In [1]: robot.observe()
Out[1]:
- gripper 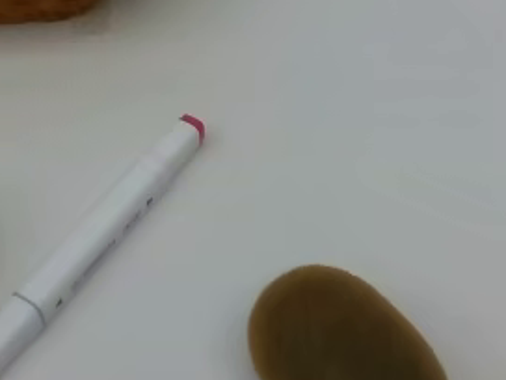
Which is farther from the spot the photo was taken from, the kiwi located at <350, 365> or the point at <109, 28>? point at <109, 28>
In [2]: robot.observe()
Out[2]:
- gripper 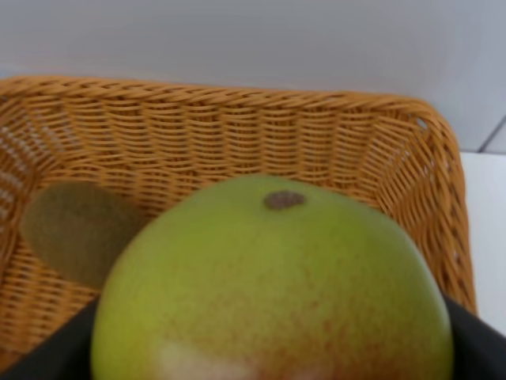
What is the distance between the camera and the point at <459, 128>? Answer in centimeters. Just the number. 32.7
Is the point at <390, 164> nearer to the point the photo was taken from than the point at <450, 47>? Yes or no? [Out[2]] No.
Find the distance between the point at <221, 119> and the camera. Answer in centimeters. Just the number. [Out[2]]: 30.7
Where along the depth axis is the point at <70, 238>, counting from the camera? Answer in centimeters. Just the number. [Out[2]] 26.5
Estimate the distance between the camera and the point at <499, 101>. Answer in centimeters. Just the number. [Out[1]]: 51.7
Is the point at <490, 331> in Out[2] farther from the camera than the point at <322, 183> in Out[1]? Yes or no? No.
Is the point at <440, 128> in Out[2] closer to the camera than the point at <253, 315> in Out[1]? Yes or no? Yes.
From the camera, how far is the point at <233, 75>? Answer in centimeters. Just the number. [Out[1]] 52.4
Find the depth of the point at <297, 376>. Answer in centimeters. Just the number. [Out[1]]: 38.7
